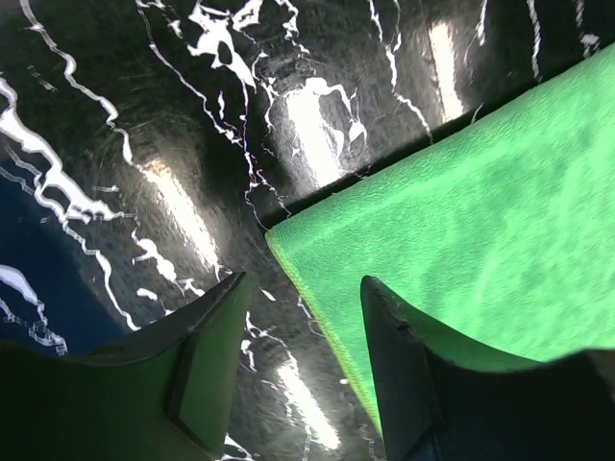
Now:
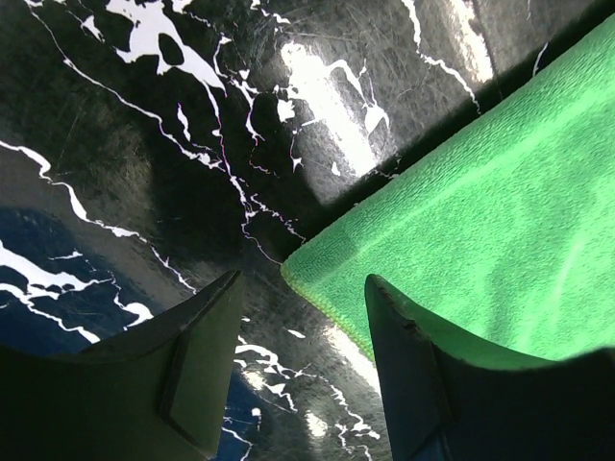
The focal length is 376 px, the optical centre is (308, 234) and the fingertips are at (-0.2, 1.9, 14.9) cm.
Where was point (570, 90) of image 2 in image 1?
[488, 139]
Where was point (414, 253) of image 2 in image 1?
[368, 243]
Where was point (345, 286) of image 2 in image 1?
[312, 261]
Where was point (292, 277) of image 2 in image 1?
[274, 243]
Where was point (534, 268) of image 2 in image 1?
[459, 273]
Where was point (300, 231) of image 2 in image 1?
[287, 206]
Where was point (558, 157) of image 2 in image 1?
[481, 188]
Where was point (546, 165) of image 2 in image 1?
[472, 193]
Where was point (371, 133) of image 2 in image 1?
[352, 141]
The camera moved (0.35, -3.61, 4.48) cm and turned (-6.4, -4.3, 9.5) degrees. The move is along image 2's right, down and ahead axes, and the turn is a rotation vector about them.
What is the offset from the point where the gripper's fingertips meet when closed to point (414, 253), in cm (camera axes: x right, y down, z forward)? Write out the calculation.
In image 1: (368, 243)
Lens distortion: small
Without the rotation = (368, 243) rotated by (6.4, 4.3, -9.5) degrees = (395, 188)
Disparity in y = 188 - 253 = -65 px
Pixels from centre = 188 - 234 = -46 px
Depth = (focal length × move down - pixels from centre × move ahead) / disparity = (376 × (-3.61) - (-46) × 4.48) / (-65) = (-1357.36 - (-206.08)) / (-65) = -1151.28 / (-65) = 17.7 cm
Right of the camera = (x - centre x) × depth / focal length = (414 - 308) × 17.7 / 376 = 5.0 cm
Down from the camera = (y - centre y) × depth / focal length = (253 - 234) × 17.7 / 376 = 0.9 cm
Offset = (right, down, depth) - fingertips = (5.0, 0.9, 17.7) - (-0.2, 1.9, 14.9) = (5.2, -1.0, 2.8) cm
Is that point where the fingertips would close? no
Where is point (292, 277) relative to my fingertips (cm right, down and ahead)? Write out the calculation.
In image 1: (274, 243)
Lens distortion: small
Without the rotation = (274, 243) rotated by (6.4, 4.3, -9.5) degrees = (301, 204)
Disparity in y = 204 - 277 = -73 px
Pixels from centre = 204 - 234 = -30 px
Depth = (focal length × move down - pixels from centre × move ahead) / disparity = (376 × (-3.61) - (-30) × 4.48) / (-73) = (-1357.36 - (-134.4)) / (-73) = -1222.96 / (-73) = 16.8 cm
Right of the camera = (x - centre x) × depth / focal length = (292 - 308) × 16.8 / 376 = -0.7 cm
Down from the camera = (y - centre y) × depth / focal length = (277 - 234) × 16.8 / 376 = 1.9 cm
Offset = (right, down, depth) - fingertips = (-0.7, 1.9, 16.8) - (-0.2, 1.9, 14.9) = (-0.5, 0.0, 1.9) cm
Is that point where the fingertips would close? maybe
